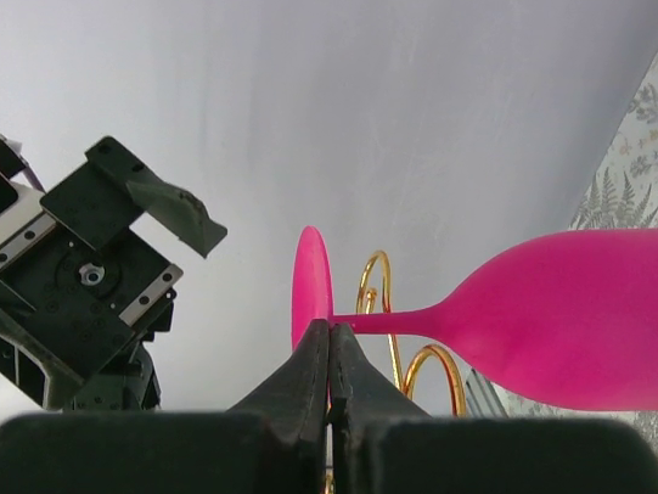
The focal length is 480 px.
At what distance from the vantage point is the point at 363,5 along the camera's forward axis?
0.52m

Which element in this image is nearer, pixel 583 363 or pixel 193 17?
pixel 583 363

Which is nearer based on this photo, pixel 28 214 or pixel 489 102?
pixel 28 214

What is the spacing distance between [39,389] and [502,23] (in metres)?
0.56

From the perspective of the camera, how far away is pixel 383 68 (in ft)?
1.82

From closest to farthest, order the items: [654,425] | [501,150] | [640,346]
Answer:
[640,346]
[654,425]
[501,150]

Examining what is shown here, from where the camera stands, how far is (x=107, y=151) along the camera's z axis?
0.994 feet

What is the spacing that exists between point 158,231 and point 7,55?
9.71 inches

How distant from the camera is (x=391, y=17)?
52.9cm

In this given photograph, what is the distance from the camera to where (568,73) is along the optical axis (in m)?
0.57

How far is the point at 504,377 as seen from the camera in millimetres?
175

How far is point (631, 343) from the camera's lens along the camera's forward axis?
15.6cm

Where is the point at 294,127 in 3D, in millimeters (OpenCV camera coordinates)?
(-41, -143, 578)

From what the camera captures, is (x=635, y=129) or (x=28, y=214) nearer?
(x=28, y=214)

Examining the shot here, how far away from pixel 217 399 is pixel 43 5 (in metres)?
0.59

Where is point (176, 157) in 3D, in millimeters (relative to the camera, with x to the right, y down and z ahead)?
(-185, -108, 585)

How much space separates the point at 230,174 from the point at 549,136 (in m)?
0.41

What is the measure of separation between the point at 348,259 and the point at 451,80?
268mm

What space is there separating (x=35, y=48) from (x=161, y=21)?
0.14 meters

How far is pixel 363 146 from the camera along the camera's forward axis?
598 mm

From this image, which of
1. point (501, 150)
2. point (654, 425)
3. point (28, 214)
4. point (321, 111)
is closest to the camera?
point (28, 214)

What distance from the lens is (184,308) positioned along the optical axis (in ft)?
2.28

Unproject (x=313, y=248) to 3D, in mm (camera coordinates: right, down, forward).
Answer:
(-6, 1, 171)
